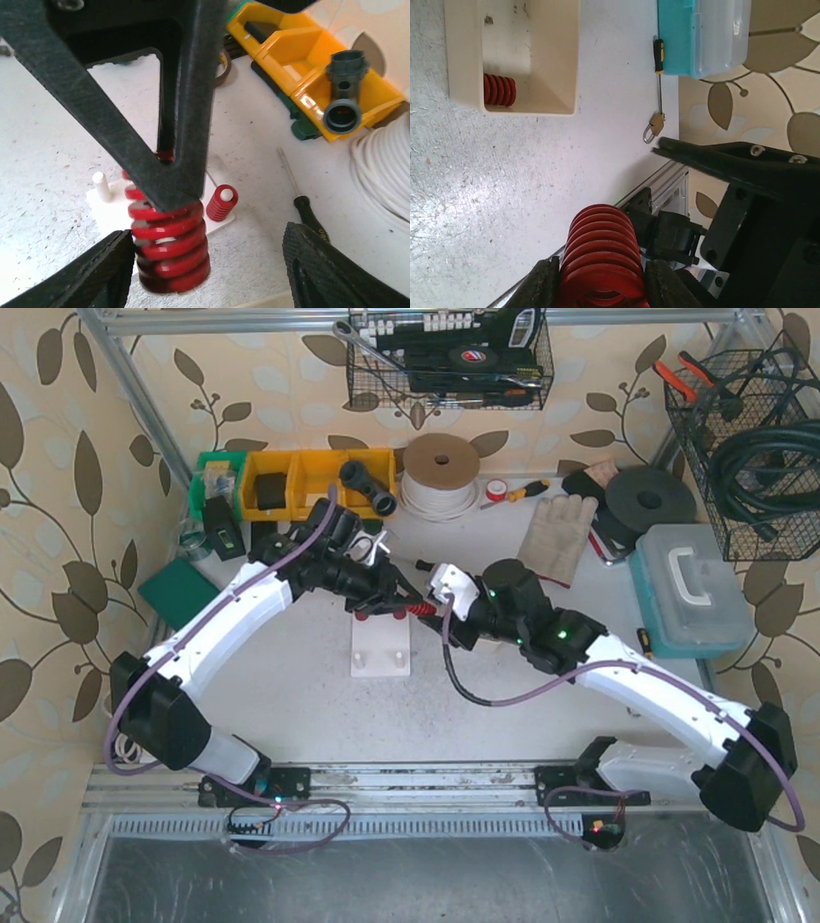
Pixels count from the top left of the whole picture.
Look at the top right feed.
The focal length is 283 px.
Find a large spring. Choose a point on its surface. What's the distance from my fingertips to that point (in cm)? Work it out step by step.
Where the fingertips would meet: at (604, 276), depth ≈ 9.5 cm
Large spring: at (602, 286), depth ≈ 7.9 cm
Forward = object depth - fingertip depth = 7.9 - 9.5 = -1.6 cm
Right of the fingertips ≈ -0.1 cm
Down from the fingertips ≈ -0.3 cm
Straight-line distance = sqrt(forward^2 + right^2 + down^2) = sqrt((-1.6)^2 + (-0.1)^2 + (-0.3)^2) = 1.6 cm
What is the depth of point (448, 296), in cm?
30.1
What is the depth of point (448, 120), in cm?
27.0
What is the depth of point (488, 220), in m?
0.323
